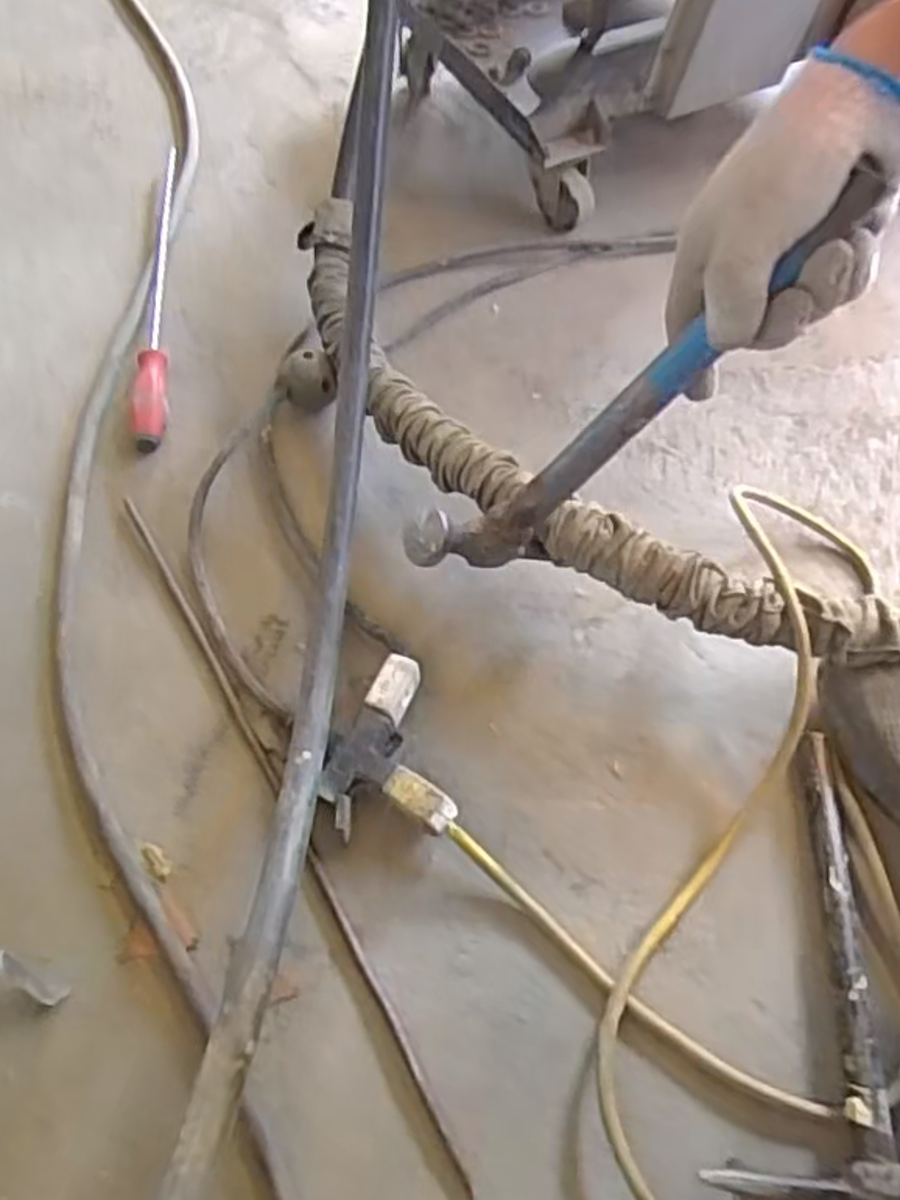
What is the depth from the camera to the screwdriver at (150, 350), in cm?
79.3
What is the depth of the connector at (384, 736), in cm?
53.4
